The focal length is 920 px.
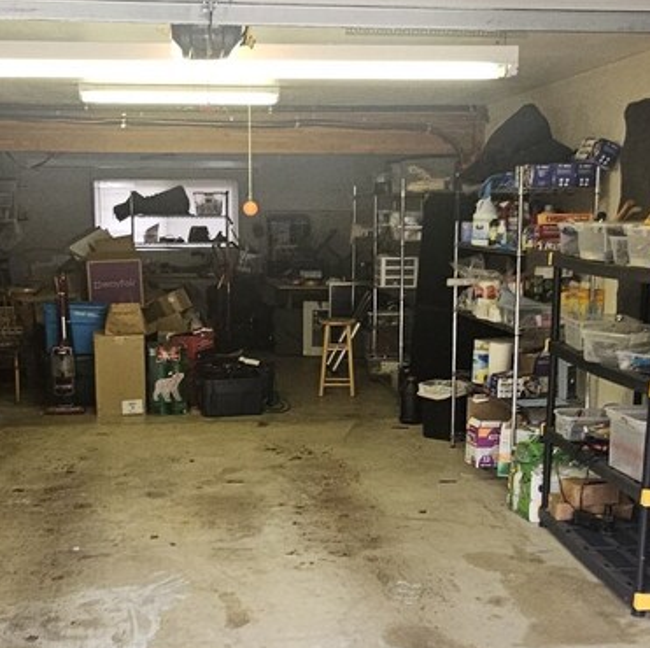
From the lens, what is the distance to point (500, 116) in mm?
7243

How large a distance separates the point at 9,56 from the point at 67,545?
2245 millimetres

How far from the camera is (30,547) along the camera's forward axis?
4.36 m

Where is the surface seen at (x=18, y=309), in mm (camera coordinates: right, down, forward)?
(-2859, -136, 8555)

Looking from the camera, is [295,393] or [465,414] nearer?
[465,414]

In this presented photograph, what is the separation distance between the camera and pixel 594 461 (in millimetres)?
4084

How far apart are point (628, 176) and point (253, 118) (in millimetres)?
3352

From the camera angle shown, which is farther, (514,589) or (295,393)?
(295,393)

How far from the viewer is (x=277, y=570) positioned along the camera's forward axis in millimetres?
4101

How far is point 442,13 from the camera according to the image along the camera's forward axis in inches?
147

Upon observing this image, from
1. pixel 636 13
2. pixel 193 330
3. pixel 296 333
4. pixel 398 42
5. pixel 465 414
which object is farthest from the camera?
pixel 296 333

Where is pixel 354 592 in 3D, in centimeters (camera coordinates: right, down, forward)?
(13, 114, 386)

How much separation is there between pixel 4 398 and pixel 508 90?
15.9ft

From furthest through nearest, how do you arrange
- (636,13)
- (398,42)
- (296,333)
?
(296,333) > (398,42) > (636,13)

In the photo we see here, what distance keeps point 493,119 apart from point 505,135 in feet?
4.90

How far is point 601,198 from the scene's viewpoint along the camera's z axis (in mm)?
5361

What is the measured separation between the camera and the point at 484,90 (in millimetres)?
6683

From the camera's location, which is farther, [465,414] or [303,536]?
[465,414]

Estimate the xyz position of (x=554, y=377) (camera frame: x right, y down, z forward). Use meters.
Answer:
(1.13, 0.27, 4.58)

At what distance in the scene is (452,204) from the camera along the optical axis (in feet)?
21.9

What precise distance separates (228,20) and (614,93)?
2592mm

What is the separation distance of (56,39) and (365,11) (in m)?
1.88

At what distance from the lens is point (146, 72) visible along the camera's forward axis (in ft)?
13.9
